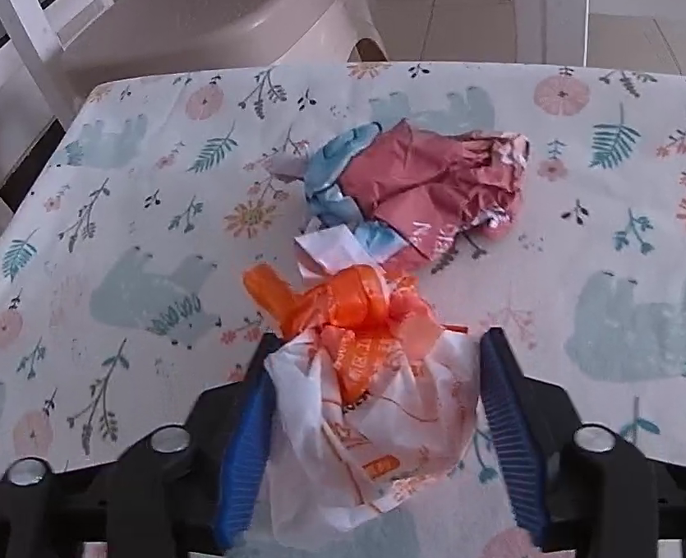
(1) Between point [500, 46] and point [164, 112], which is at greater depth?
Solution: Point [500, 46]
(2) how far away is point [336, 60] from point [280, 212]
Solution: 29.9 cm
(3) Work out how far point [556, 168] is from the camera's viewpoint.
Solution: 17.3 cm
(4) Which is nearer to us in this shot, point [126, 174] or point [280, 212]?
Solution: Point [280, 212]
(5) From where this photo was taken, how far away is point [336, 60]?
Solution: 43.7 cm
